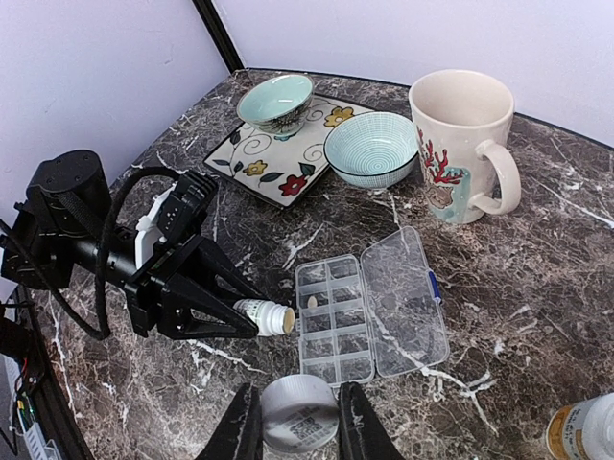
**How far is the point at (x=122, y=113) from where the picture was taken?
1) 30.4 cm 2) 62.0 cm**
2

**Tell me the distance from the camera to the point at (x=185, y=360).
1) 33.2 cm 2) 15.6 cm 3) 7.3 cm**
1

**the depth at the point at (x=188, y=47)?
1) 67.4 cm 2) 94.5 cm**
1

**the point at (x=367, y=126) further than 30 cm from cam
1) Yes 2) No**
1

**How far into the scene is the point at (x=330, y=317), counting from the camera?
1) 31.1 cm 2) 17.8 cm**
1

